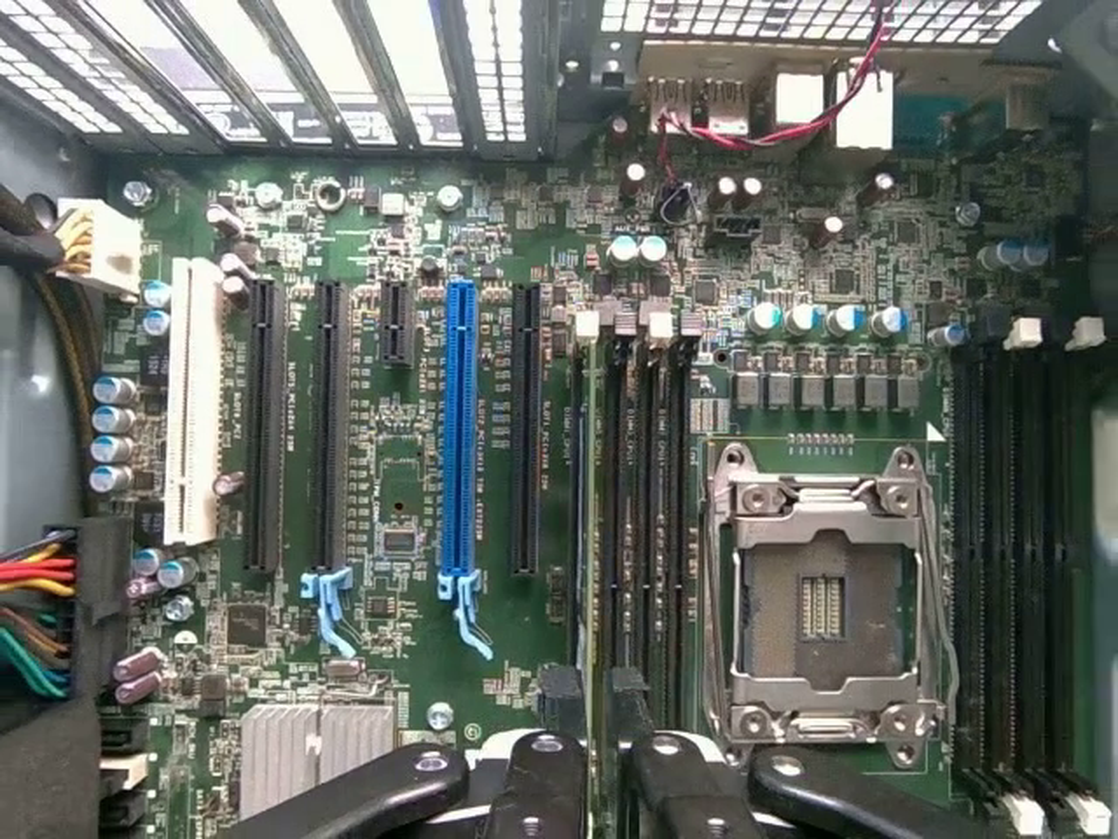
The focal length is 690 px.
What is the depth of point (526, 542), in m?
0.217
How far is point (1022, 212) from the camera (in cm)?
23.1
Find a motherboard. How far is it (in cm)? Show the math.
Location: (472, 427)
Opposite edges: (102, 500), (1087, 463)
Size in the image = sqrt((1087 - 102)^2 + (500 - 463)^2) = 986 px
Actual size ≈ 32.3 cm
Distance from the camera = focal length * actual size / size in the image = 690 * 32.3 / 986 = 22.6 cm
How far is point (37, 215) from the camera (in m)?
0.203
